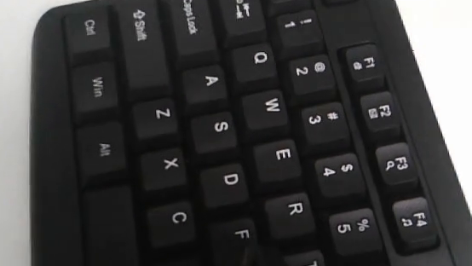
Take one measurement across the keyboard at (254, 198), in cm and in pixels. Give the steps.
True size ≈ 14.6 cm
Edges: (31, 198), (463, 198)
Size in the image = 463 − 31 = 432 px
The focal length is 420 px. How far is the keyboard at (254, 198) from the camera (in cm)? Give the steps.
Depth = focal length × true size / size in the image = 420 × 14.6 / 432 = 14.2 cm
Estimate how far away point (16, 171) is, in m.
0.163
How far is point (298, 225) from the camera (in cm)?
13.5
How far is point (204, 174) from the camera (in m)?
0.141
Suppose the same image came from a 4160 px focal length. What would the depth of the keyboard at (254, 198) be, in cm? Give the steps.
Depth = focal length × true size / size in the image = 4160 × 14.6 / 432 = 140.6 cm
